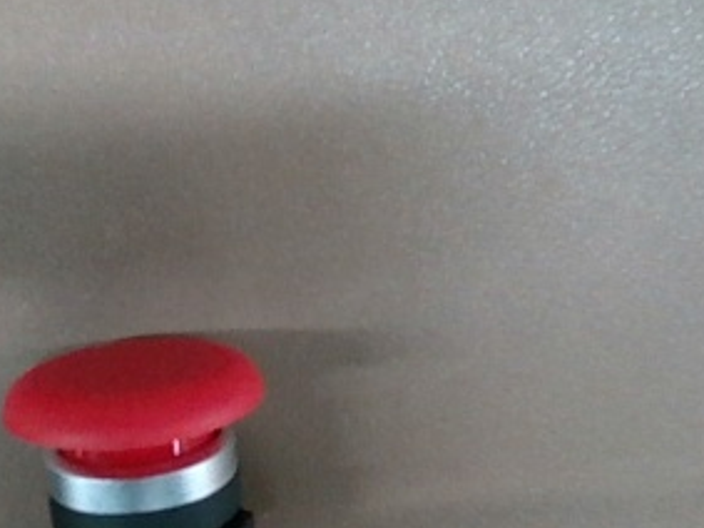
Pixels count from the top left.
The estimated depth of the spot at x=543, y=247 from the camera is 160mm.
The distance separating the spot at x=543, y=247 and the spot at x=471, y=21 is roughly 38mm.
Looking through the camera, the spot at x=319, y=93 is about 156mm away.
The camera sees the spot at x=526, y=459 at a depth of 165mm.
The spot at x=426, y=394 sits 164mm from the camera.
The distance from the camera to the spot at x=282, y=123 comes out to 156mm.
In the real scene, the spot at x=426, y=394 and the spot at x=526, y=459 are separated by 21mm, point to point.
